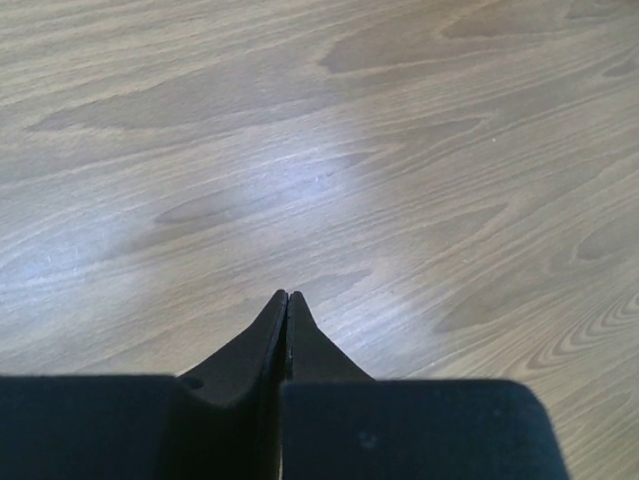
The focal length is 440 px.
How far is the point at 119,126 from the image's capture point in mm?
267

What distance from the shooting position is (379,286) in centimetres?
32.7

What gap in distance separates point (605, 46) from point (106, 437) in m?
0.506

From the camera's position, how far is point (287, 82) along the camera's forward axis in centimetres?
30.5

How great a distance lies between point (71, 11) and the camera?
25.9 centimetres

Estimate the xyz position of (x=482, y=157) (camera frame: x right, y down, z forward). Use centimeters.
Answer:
(13.1, -6.6, 36.0)

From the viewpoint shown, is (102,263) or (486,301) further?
(486,301)

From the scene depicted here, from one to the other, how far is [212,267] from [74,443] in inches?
10.29

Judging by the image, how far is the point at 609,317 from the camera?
40.7 centimetres

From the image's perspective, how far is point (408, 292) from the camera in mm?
335

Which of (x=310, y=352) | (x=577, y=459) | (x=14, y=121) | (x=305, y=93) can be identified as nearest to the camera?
(x=310, y=352)

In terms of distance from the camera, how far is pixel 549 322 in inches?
15.07

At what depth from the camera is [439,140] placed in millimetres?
346

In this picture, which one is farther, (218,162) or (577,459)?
(577,459)

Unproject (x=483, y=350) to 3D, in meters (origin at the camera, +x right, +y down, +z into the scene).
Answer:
(0.132, 0.089, 0.359)

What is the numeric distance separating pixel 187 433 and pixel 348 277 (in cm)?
28.2

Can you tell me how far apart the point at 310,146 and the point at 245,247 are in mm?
83

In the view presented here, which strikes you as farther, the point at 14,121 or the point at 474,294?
the point at 474,294

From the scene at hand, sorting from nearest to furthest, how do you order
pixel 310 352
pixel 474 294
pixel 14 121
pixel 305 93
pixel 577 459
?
pixel 310 352, pixel 14 121, pixel 305 93, pixel 474 294, pixel 577 459

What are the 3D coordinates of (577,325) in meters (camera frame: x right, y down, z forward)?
(0.228, 0.075, 0.394)

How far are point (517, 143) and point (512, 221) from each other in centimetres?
6.5

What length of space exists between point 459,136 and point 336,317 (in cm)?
17.3

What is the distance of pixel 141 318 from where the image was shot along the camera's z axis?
27.0cm
